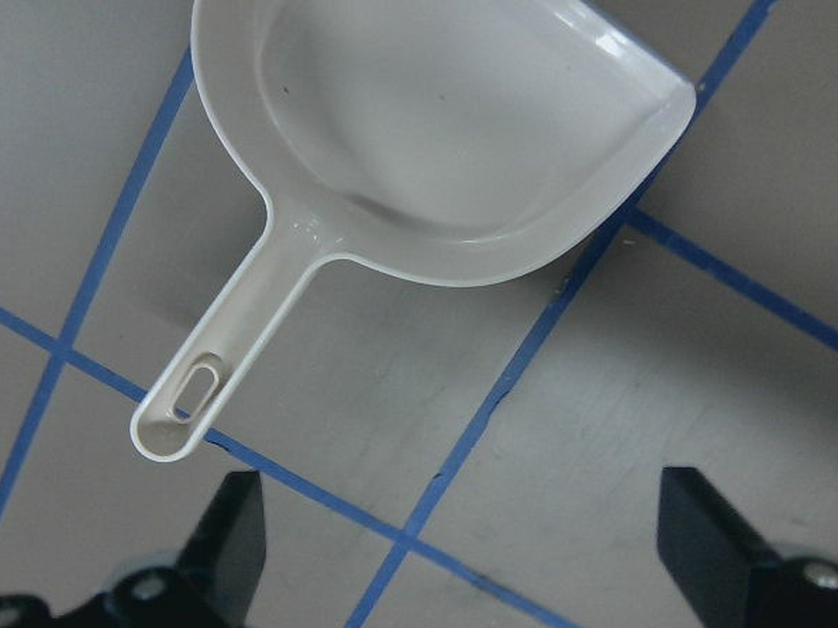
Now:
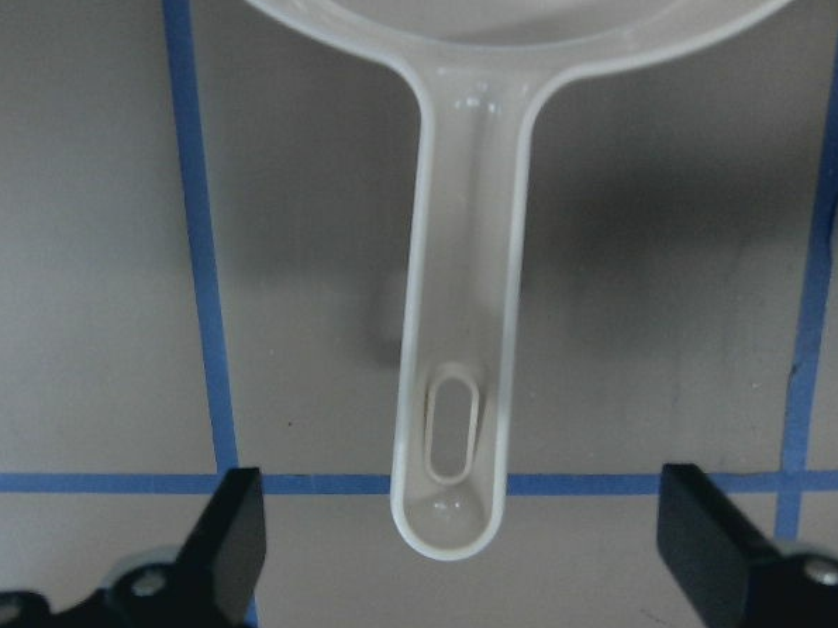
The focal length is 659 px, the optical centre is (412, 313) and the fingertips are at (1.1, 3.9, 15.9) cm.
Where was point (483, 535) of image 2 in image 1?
[173, 455]
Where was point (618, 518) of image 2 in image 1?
[296, 507]
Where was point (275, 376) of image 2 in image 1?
[129, 303]
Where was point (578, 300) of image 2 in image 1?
[335, 366]
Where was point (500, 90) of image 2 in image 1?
[325, 231]
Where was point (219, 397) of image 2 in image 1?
[85, 294]
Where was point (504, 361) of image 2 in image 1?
[235, 373]
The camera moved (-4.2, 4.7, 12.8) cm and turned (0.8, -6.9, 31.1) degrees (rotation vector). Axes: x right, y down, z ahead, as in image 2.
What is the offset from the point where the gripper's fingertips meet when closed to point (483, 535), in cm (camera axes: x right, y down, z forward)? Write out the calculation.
Same point in image 1: (173, 455)
Lens distortion: small
With the camera's turn undone = (173, 455) rotated by (-0.8, 6.9, -31.1) degrees = (361, 540)
Shift in x = 361 − 483 = -122 px
Pixels from centre = 361 − 412 = -51 px
Depth = (focal length × move right − pixels from centre × move ahead) ÷ shift = (659 × (-4.2) − (-51) × 12.8) ÷ (-122) = (-2767.8 − (-652.8)) ÷ (-122) = -2115 ÷ (-122) = 17.3 cm
Right of the camera = (x − centre x) × depth ÷ focal length = (483 − 412) × 17.3 ÷ 659 = 1.9 cm
Down from the camera = (y − centre y) × depth ÷ focal length = (535 − 313) × 17.3 ÷ 659 = 5.8 cm
From the fingertips = (right, down, depth) − fingertips = (1.9, 5.8, 17.3) − (1.1, 3.9, 15.9) = (0.8, 1.9, 1.4) cm
Between the fingers? no
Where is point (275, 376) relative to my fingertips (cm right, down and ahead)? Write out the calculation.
Same point in image 1: (129, 303)
Lens distortion: small
With the camera's turn undone = (129, 303) rotated by (-0.8, 6.9, -31.1) degrees = (251, 433)
Shift in y = 433 − 376 = 57 px
Pixels from centre = 433 − 313 = 120 px
Depth = (focal length × move down − pixels from centre × move ahead) ÷ shift = (659 × 4.7 − 120 × 12.8) ÷ 57 = (3097.3 − 1536) ÷ 57 = 1561.3 ÷ 57 = 27.4 cm
Right of the camera = (x − centre x) × depth ÷ focal length = (275 − 412) × 27.4 ÷ 659 = -5.7 cm
Down from the camera = (y − centre y) × depth ÷ focal length = (376 − 313) × 27.4 ÷ 659 = 2.6 cm
From the fingertips = (right, down, depth) − fingertips = (-5.7, 2.6, 27.4) − (1.1, 3.9, 15.9) = (-6.8, -1.3, 11.5) cm
Between the fingers? no
